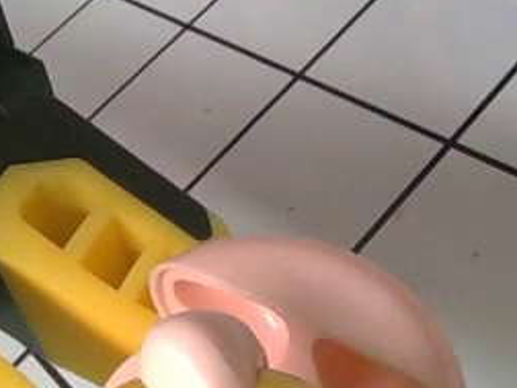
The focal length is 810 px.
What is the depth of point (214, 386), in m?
0.08
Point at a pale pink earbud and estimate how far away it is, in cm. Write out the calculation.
Location: (202, 368)
Edges: (143, 340), (252, 387)
Size in the image = √((252 − 143)² + (387 − 340)²) = 119 px
Physical size ≈ 1.2 cm
Distance from the camera = focal length × physical size ÷ size in the image = 810 × 1.2 ÷ 119 = 8.2 cm
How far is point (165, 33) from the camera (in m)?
0.52
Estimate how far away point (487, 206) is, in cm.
34.8
